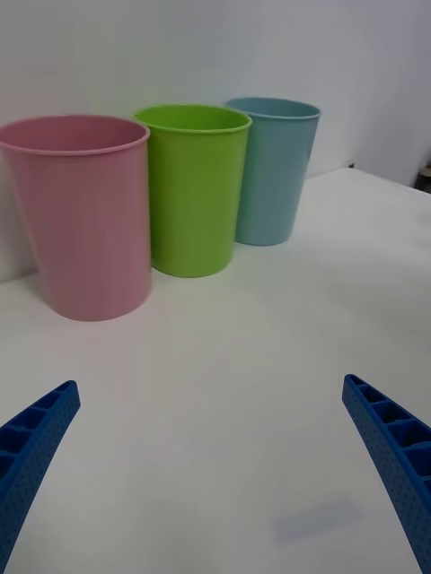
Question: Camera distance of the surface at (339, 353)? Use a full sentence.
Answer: Looking through the camera, the surface at (339, 353) is about 440 mm away.

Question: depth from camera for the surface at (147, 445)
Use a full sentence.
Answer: The camera is separated from the surface at (147, 445) by 335 mm.

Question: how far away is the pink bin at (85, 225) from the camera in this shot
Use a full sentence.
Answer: The range from the camera to the pink bin at (85, 225) is 384 mm.

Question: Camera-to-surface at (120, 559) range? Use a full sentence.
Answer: The distance from the camera to the surface at (120, 559) is 259 mm.

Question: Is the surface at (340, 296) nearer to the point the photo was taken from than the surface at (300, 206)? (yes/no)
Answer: Yes.

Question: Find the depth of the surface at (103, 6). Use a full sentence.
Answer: In this image, the depth of the surface at (103, 6) is roughly 428 mm.

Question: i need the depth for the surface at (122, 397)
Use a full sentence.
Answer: The estimated depth of the surface at (122, 397) from the camera is 379 mm.

